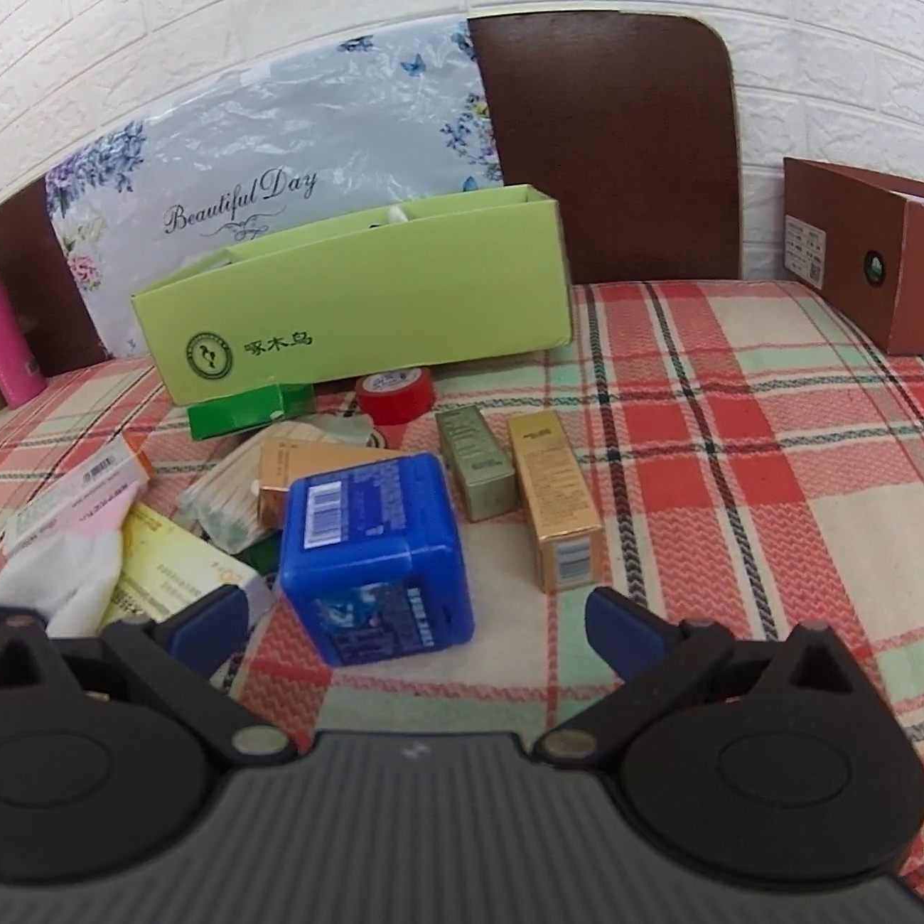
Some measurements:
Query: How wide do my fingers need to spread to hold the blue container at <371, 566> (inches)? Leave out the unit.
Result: 2.2
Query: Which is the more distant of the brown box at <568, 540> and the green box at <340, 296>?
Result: green box
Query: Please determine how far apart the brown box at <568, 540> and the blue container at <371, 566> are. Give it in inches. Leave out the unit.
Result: 2.8
